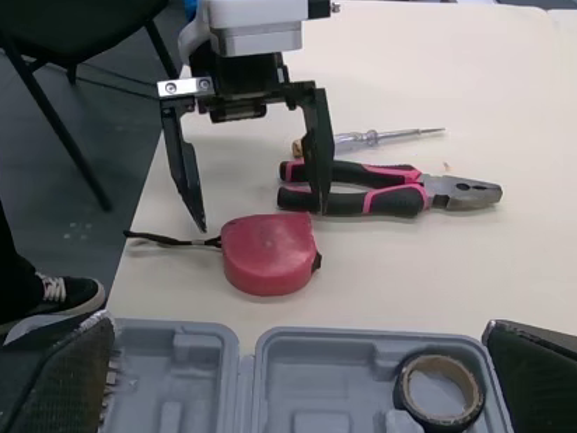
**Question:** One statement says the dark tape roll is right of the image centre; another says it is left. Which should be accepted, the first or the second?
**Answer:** the first

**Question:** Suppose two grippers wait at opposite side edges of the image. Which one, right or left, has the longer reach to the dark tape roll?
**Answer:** left

